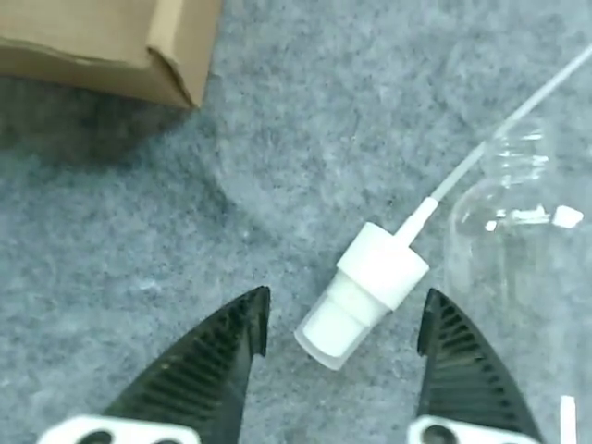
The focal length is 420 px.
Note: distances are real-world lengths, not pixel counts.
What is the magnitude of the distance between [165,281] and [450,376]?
0.281ft

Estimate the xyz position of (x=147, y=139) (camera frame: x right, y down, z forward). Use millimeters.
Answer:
(-50, -26, 131)

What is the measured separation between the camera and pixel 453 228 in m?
0.13

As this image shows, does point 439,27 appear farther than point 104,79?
Yes

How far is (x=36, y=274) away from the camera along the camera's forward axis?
0.13 m

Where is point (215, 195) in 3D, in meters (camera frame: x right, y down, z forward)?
(-0.029, -0.008, 0.130)

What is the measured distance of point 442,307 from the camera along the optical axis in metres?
0.11

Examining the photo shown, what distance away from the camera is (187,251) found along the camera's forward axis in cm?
12.9

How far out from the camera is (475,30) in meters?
0.14

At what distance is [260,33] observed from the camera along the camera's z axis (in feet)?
0.44

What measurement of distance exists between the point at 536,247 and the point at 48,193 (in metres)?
0.15

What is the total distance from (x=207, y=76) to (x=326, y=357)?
0.10 m

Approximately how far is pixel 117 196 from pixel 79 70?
0.04 m

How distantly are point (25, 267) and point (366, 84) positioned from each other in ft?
0.39

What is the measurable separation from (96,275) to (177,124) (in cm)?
5.2

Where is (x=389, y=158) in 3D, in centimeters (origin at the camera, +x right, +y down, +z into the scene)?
(2.6, -2.0, 13.3)

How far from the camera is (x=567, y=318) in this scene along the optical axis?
0.13 m

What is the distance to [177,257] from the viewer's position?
0.13 meters

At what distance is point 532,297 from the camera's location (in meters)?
0.13
